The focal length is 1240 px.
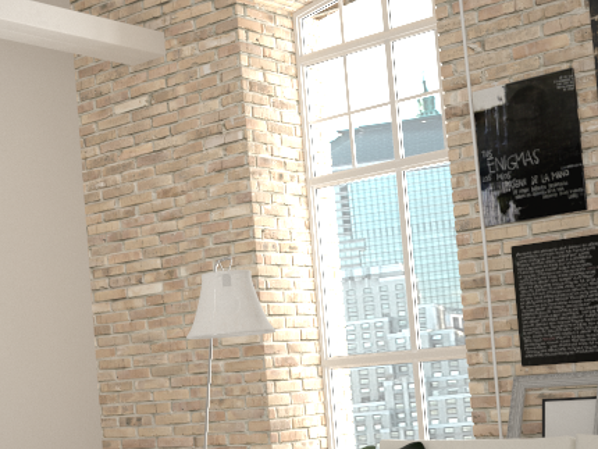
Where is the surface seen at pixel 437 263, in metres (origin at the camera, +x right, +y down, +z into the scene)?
(0.88, 0.26, 8.38)

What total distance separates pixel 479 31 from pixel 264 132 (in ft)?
5.63

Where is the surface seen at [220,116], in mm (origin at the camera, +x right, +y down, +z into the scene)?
(-543, -737, 8584)

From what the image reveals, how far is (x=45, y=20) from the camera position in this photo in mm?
7941

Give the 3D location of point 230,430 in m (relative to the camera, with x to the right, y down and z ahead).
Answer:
(-0.46, 1.39, 8.39)

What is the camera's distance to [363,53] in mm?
8798

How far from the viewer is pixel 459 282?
27.2ft

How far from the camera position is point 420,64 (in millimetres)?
8544

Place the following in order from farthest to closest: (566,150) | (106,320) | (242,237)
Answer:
(106,320) → (242,237) → (566,150)

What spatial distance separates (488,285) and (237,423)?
79.6 inches

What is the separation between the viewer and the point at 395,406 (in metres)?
8.48

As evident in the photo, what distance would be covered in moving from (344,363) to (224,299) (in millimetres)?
2668

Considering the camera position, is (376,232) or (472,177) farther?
(376,232)

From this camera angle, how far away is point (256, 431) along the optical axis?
8.26 metres

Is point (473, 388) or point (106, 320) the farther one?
point (106, 320)

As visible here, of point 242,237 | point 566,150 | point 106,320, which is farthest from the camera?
point 106,320

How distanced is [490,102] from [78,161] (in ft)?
10.8

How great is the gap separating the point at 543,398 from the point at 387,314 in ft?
5.34

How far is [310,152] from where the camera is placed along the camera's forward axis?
897 centimetres

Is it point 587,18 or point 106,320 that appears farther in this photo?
point 106,320

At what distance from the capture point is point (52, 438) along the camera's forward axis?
8.66 metres

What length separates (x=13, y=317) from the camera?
8519 millimetres

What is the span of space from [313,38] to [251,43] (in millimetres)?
580
